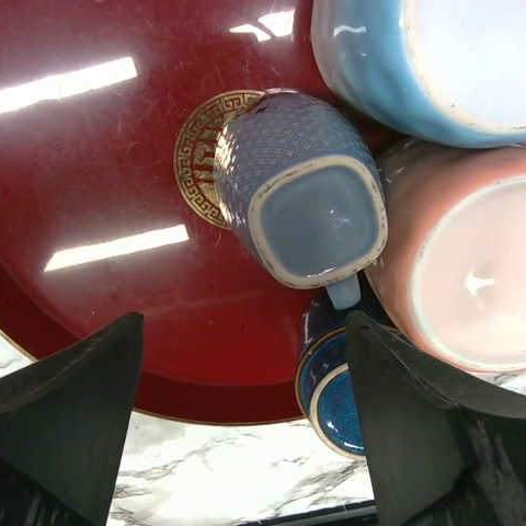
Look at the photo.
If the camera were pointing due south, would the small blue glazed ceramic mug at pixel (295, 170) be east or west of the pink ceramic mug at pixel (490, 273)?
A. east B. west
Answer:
A
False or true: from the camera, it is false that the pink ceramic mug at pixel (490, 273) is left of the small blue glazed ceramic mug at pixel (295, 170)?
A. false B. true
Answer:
B
